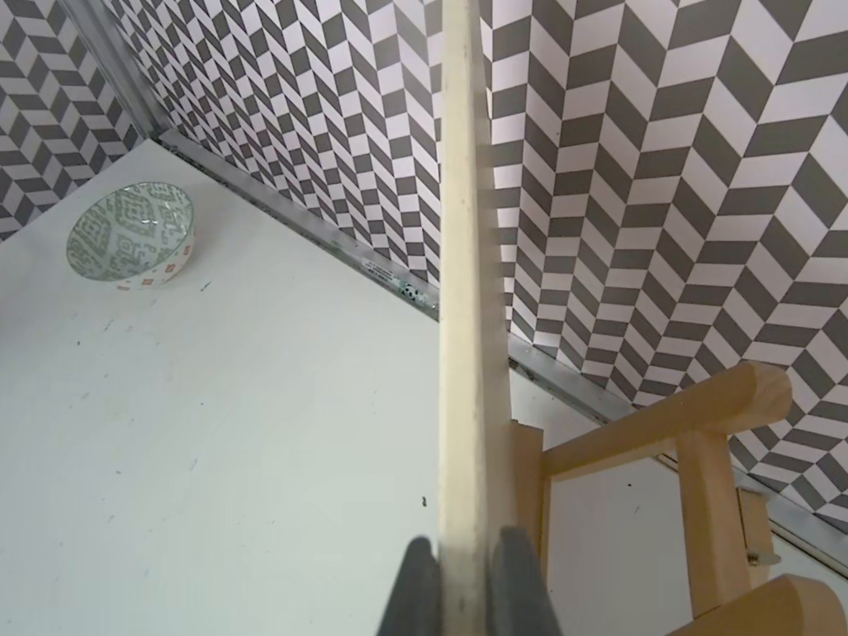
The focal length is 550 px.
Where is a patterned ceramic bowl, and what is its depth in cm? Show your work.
Location: (127, 245)
Endpoints: (70, 234), (192, 234)
Size in the image = 192 - 70 = 122 px
True size: about 13.0 cm
Distance = focal length * true size / size in the image = 550 * 13.0 / 122 = 58.6 cm
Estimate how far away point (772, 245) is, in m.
0.294
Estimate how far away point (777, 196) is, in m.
0.275
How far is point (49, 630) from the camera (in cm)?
39.4
